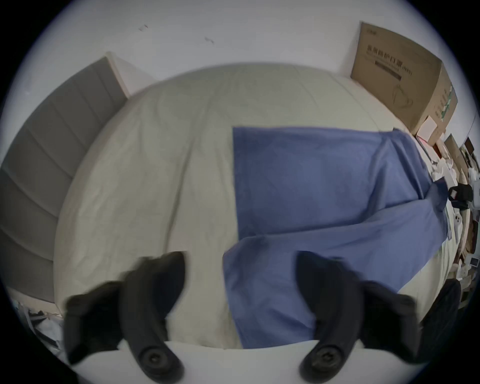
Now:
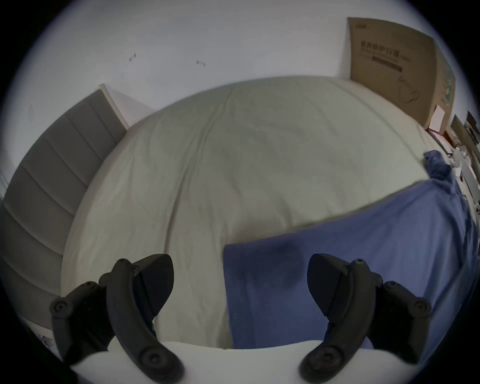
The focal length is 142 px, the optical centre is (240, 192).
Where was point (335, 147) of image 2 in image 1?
[318, 125]
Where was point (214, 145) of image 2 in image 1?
[221, 112]
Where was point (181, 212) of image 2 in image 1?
[194, 157]
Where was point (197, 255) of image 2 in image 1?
[208, 186]
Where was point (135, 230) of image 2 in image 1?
[148, 173]
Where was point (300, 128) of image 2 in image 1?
[293, 108]
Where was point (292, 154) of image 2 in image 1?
[284, 125]
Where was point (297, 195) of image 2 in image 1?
[285, 151]
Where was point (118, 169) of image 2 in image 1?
[124, 130]
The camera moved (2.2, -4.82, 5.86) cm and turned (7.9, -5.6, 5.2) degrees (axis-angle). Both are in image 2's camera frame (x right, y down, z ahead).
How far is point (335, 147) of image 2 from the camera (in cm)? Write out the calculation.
In image 1: (318, 125)
Lens distortion: too large to triangulate
Depth ≈ 19.7 cm
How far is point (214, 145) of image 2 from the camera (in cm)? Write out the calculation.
In image 1: (221, 112)
Lens distortion: too large to triangulate
Depth ≈ 26.2 cm
